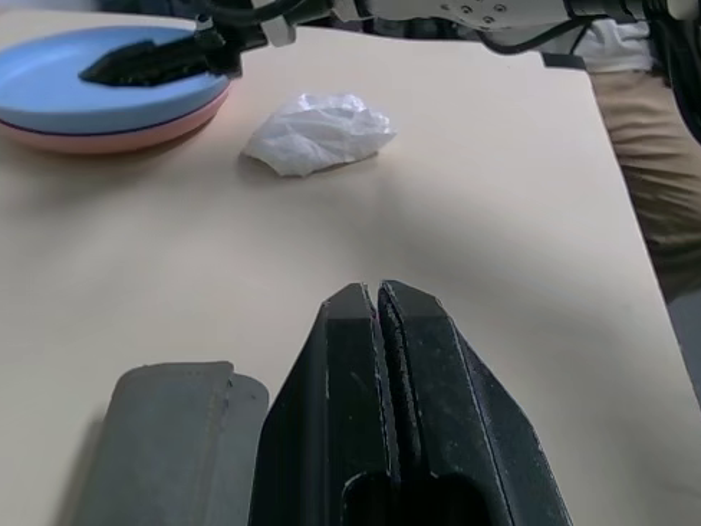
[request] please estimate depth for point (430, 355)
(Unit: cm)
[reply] around 7 cm
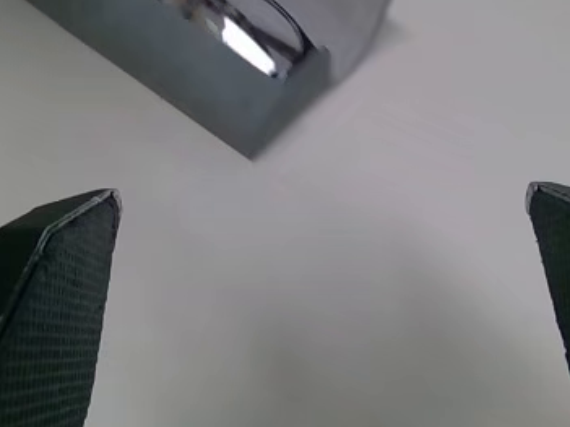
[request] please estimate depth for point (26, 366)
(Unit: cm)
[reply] around 7 cm
